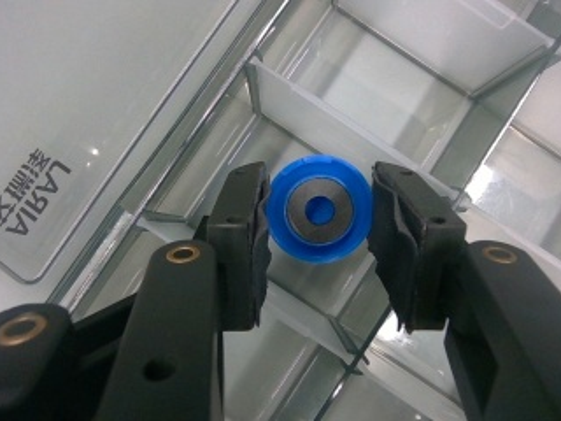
[INFO] depth reading for pixel (28, 121): 130 mm.
[INFO] distance from camera to pixel (318, 197): 97 mm.
[INFO] pixel (353, 183) ↔ pixel (414, 95) distance: 62 mm.
[INFO] Euclidean pixel (318, 197)–pixel (400, 156): 24 mm.
[INFO] pixel (525, 74) depth from viewpoint: 104 mm.
[INFO] closer to camera (pixel (353, 183) vs pixel (414, 95)): Pixel (353, 183).
